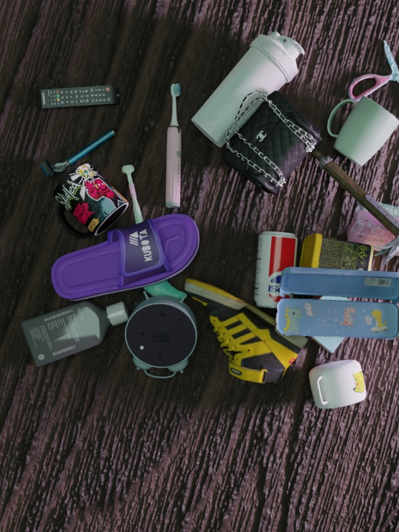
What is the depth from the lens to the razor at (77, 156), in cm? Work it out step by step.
Edges: (42, 169), (114, 135)
Actual span across the view ≈ 14.3 cm
Apparent span = √((114 - 42)² + (169 - 135)²) = 80 px
Focal length ≈ 680 px
Depth = focal length · actual span / apparent span = 680 · 14.3 / 80 = 121.5 cm
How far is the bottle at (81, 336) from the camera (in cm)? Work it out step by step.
Edges: (27, 345), (127, 310)
Actual span across the view ≈ 18.4 cm
Apparent span = √((127 - 27)² + (345 - 310)²) = 106 px
Depth = focal length · actual span / apparent span = 680 · 18.4 / 106 = 118.0 cm
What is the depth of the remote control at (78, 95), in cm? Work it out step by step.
Edges: (38, 99), (119, 94)
Actual span across the view ≈ 14.5 cm
Apparent span = √((119 - 38)² + (99 - 94)²) = 81 px
Depth = focal length · actual span / apparent span = 680 · 14.5 / 81 = 121.7 cm
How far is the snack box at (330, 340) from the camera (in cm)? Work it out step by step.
Edges: (339, 296), (328, 352)
Actual span across the view ≈ 10.0 cm
Apparent span = √((339 - 328)² + (352 - 296)²) = 57 px
Depth = focal length · actual span / apparent span = 680 · 10.0 / 57 = 119.3 cm
